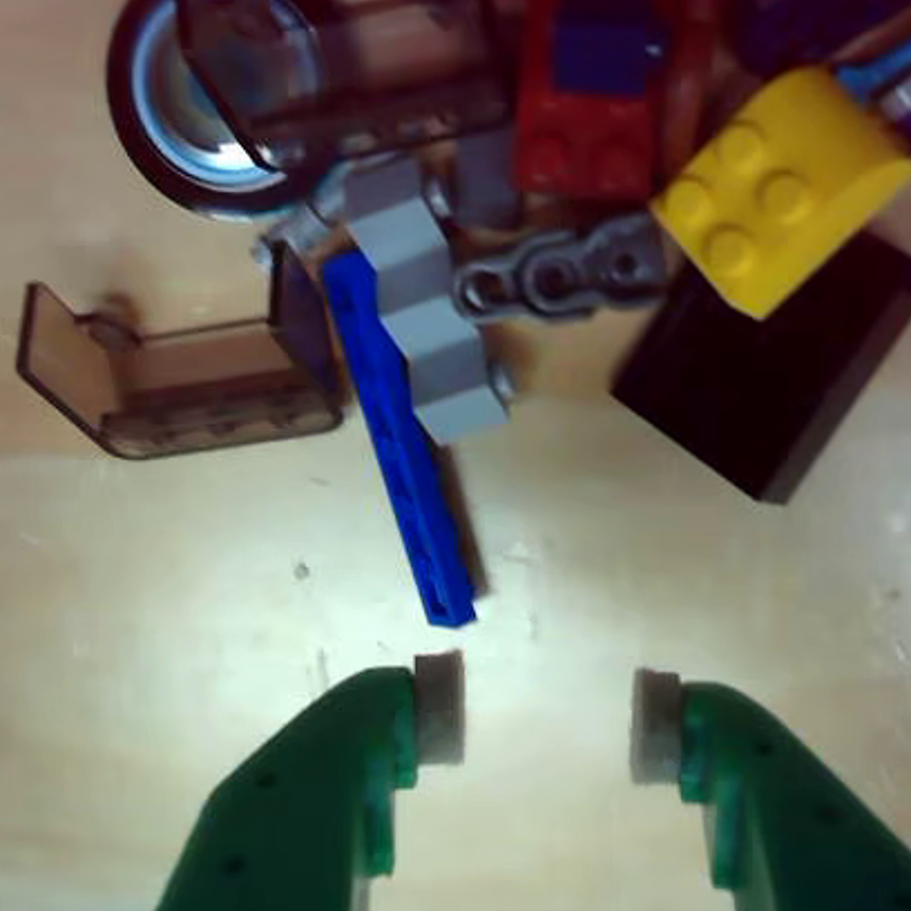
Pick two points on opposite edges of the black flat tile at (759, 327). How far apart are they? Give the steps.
Real size ≈ 3.9 cm
Endpoints: (679, 272), (859, 396)
Size in the image = sqrt((859 - 679)^2 + (396 - 272)^2) = 219 px
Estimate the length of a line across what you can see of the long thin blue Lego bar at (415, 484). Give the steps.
Real size ≈ 7.7 cm
Endpoints: (344, 251), (459, 626)
Size in the image = sqrt((459 - 344)^2 + (626 - 251)^2) = 392 px
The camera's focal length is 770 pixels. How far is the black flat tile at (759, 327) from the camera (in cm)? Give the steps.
Depth = focal length * real size / size in the image = 770 * 3.9 / 219 = 13.7 cm
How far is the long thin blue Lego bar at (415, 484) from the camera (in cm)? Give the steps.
Depth = focal length * real size / size in the image = 770 * 7.7 / 392 = 15.1 cm
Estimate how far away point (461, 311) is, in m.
0.139
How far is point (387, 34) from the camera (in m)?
0.126
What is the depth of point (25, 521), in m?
0.174
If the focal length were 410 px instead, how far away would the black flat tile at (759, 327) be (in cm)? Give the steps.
Depth = focal length * real size / size in the image = 410 * 3.9 / 219 = 7.3 cm
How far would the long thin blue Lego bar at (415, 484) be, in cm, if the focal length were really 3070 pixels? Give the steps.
Depth = focal length * real size / size in the image = 3070 * 7.7 / 392 = 60.3 cm
